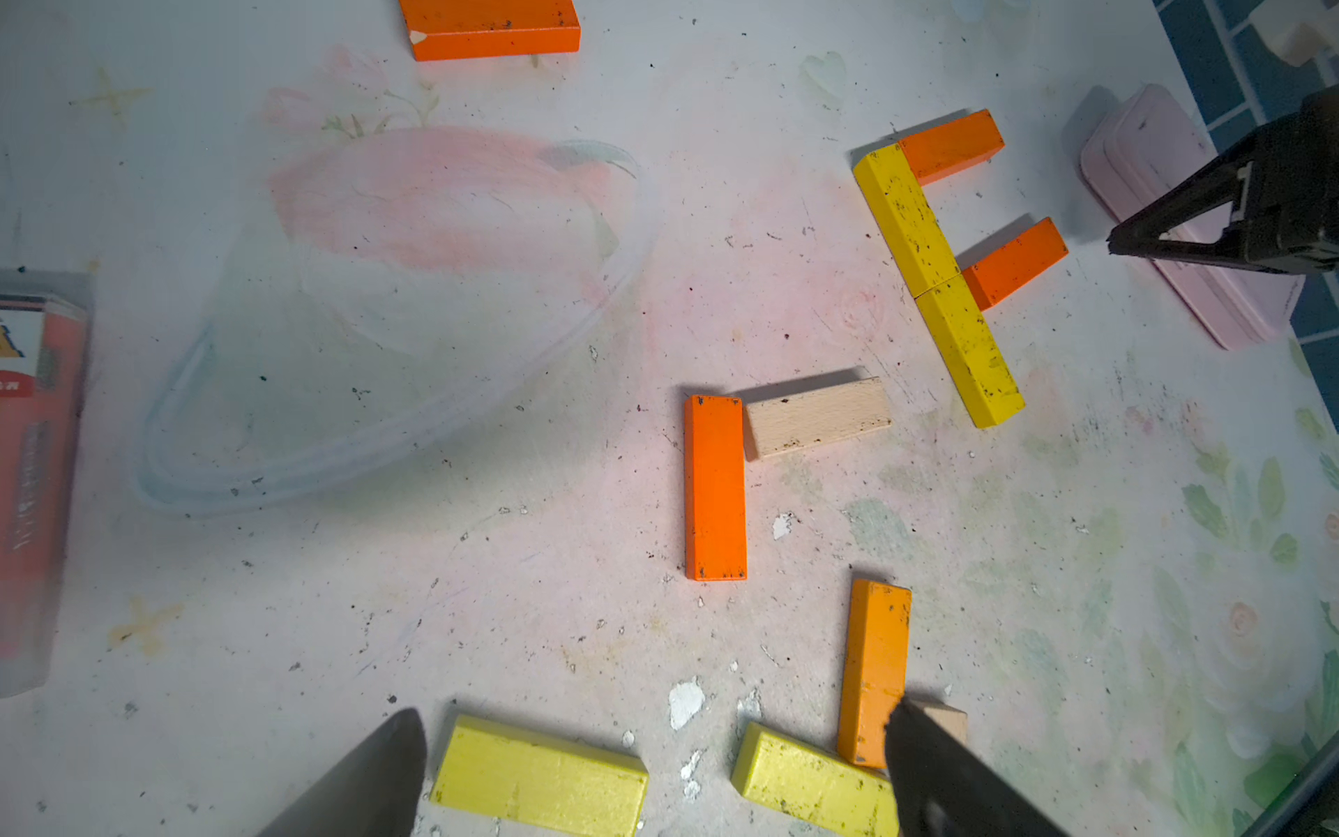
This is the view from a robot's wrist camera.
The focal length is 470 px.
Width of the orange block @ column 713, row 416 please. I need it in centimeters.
3 cm
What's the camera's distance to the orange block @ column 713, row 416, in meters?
0.24 m
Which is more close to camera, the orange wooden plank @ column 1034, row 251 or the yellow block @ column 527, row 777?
the yellow block
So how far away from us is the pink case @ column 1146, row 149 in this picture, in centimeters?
34 cm
